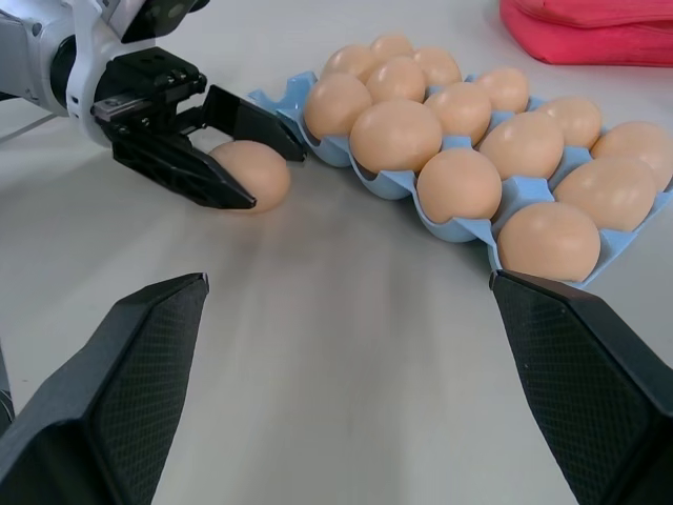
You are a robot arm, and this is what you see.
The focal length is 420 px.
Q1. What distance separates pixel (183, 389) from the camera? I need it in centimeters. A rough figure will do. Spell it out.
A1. nine centimetres

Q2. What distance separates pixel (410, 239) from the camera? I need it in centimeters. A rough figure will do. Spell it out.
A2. twenty-three centimetres

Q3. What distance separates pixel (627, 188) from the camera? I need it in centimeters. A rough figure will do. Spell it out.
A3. twenty centimetres

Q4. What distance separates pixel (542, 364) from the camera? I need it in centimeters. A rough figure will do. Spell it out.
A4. eight centimetres

